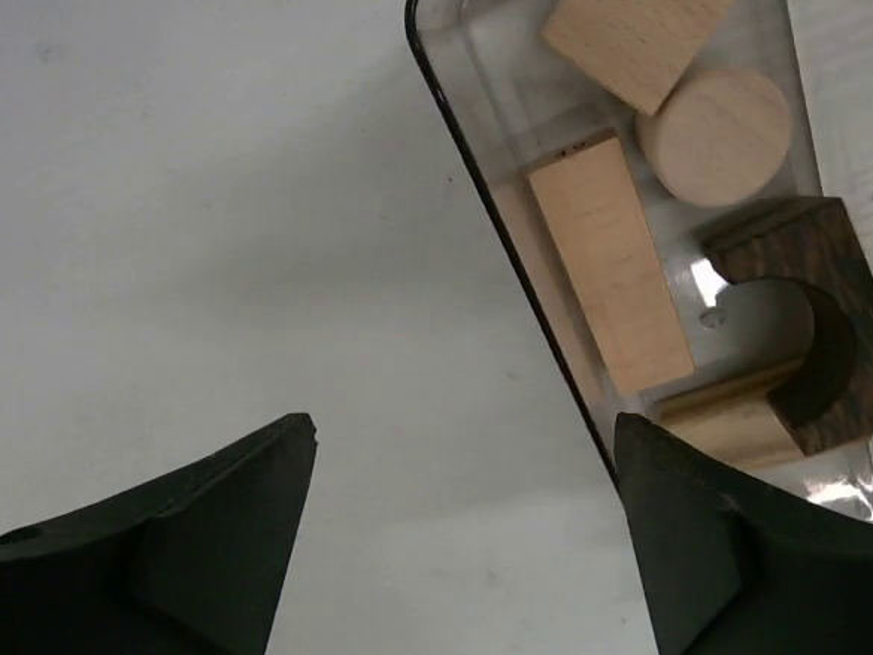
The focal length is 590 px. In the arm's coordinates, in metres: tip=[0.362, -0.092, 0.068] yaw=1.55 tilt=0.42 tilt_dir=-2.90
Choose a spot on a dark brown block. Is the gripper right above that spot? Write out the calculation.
Dark brown block: at (854, 390)
Where the gripper would land: (481, 338)
Offset right in the picture ≈ 0.108 m
Offset up in the picture ≈ 0.001 m
Picture right, in the arm's axes = (cos(yaw), sin(yaw)) = (cos(1.55), sin(1.55)) = (0.021, 1.000)
Picture up, in the arm's axes = (-sin(yaw), cos(yaw)) = (-1.000, 0.021)
Move = offset right * picture right + offset up * picture up = 0.108 * (0.021, 1.000) + 0.001 * (-1.000, 0.021) = (0.001, 0.108) m
Goal = tip + move = (0.362, -0.092) + (0.001, 0.108) = (0.363, 0.016) m
Distance to move = sqrt(0.001^2 + 0.108^2) = 0.108 m
Lined up (within 0.02 m)? 0.108 >= 0.02, so no
